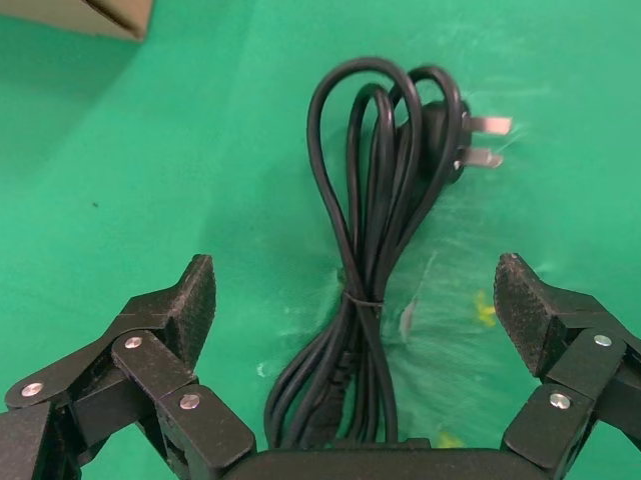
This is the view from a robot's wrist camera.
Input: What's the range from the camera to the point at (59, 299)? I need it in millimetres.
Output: 244 mm.
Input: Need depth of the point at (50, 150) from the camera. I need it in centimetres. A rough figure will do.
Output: 24 cm.
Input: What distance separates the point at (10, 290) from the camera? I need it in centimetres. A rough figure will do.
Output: 25 cm.
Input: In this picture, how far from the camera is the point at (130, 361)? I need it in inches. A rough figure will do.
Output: 4 in.
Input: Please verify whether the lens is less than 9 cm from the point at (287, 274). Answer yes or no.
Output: No.
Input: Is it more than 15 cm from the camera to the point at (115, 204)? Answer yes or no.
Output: Yes.
